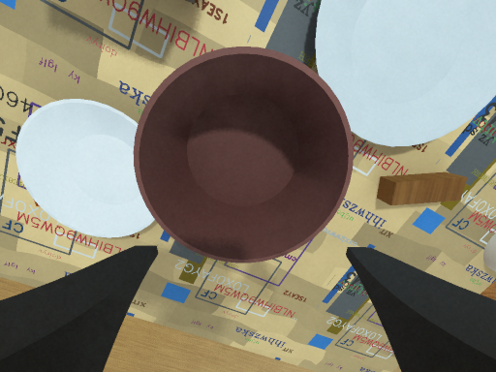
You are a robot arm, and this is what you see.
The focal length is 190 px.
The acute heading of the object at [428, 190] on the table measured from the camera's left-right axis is 3°.
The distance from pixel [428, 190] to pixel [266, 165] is 18.0 cm.
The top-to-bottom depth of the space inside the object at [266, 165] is 7.9 cm.
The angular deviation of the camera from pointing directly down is 19°.
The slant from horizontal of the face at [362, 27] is 0°.
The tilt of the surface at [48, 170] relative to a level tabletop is 36°.
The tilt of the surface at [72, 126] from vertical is 56°.
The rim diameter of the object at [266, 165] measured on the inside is 13.8 cm.
